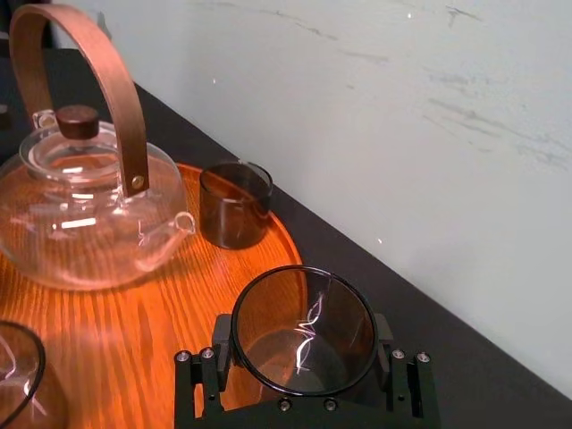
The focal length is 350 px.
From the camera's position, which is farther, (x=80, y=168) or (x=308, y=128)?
(x=308, y=128)

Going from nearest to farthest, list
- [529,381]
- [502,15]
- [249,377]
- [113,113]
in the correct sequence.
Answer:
[249,377] → [113,113] → [502,15] → [529,381]

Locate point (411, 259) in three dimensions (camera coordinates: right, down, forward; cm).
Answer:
(12.3, 3.9, 35.0)

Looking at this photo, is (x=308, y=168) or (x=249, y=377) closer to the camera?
(x=249, y=377)

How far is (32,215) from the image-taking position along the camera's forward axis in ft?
0.792

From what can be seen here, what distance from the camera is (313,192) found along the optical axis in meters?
0.416

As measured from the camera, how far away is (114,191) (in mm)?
249

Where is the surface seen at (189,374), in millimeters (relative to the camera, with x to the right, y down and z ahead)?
(-41, 64, 146)

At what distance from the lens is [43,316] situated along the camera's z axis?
0.253m

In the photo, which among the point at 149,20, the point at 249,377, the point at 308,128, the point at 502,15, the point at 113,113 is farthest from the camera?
the point at 149,20

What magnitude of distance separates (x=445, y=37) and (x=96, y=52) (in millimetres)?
239

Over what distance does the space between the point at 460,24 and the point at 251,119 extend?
0.265 metres

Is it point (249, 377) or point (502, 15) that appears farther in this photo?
point (502, 15)

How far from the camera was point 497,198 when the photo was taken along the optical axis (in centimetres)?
27.3

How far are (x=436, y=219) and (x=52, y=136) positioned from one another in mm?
321

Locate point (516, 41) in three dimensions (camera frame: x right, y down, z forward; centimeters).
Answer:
(15.1, -11.8, 23.0)

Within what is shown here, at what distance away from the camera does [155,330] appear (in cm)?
26.2

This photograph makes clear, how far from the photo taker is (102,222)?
246mm

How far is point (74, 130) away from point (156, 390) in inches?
7.37

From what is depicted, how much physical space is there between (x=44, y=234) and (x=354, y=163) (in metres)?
0.274

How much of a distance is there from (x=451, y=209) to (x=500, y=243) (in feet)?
0.152

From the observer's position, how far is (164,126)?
529 millimetres

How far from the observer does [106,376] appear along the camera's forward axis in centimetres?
23.0
